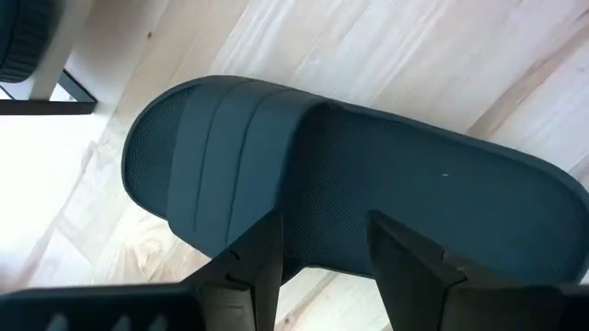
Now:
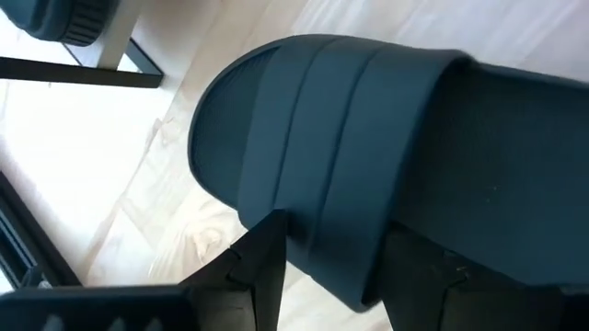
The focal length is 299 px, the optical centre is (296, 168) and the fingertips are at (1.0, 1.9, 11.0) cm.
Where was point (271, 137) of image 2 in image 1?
[189, 160]
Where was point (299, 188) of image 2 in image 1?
[213, 199]
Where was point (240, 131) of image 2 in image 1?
[169, 153]
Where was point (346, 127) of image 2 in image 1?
[243, 155]
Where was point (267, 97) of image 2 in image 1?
[185, 128]
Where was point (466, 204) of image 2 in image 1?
[346, 201]
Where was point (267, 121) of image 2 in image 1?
[186, 148]
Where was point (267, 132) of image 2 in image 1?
[186, 156]
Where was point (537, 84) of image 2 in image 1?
[377, 118]
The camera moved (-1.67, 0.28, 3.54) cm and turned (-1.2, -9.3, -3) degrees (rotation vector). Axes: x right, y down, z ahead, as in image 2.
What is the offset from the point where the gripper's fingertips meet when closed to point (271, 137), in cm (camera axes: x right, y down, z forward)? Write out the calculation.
In image 1: (189, 160)
Lens distortion: small
With the camera's turn undone = (189, 160) rotated by (1.2, 9.3, 3) degrees = (242, 150)
Parallax in x = 242 - 271 = -29 px
Pixels from centre = 242 - 296 = -54 px
Depth = (focal length × move right - pixels from centre × move ahead) / parallax = (299 × (-1.67) - (-54) × 3.54) / (-29) = (-499.33 - (-191.16)) / (-29) = -308.17 / (-29) = 10.6 cm
Right of the camera = (x - centre x) × depth / focal length = (271 - 296) × 10.6 / 299 = -0.9 cm
Down from the camera = (y - centre y) × depth / focal length = (137 - 168) × 10.6 / 299 = -1.1 cm
From the fingertips = (right, down, depth) - fingertips = (-0.9, -1.1, 10.6) - (1.0, 1.9, 11.0) = (-1.9, -3.0, -0.4) cm
If I closed now, would that point be between the fingertips? no
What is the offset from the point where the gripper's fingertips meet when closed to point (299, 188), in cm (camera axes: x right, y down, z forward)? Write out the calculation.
In image 1: (213, 199)
Lens distortion: small
With the camera's turn undone = (213, 199) rotated by (1.2, 9.3, 3) degrees = (262, 189)
Parallax in x = 262 - 299 = -37 px
Pixels from centre = 262 - 296 = -34 px
Depth = (focal length × move right - pixels from centre × move ahead) / parallax = (299 × (-1.67) - (-34) × 3.54) / (-37) = (-499.33 - (-120.36)) / (-37) = -378.97 / (-37) = 10.2 cm
Right of the camera = (x - centre x) × depth / focal length = (299 - 296) × 10.2 / 299 = 0.1 cm
Down from the camera = (y - centre y) × depth / focal length = (188 - 168) × 10.2 / 299 = 0.7 cm
From the fingertips = (right, down, depth) - fingertips = (0.1, 0.7, 10.2) - (1.0, 1.9, 11.0) = (-0.9, -1.2, -0.8) cm
If I closed now, would that point be between the fingertips? maybe
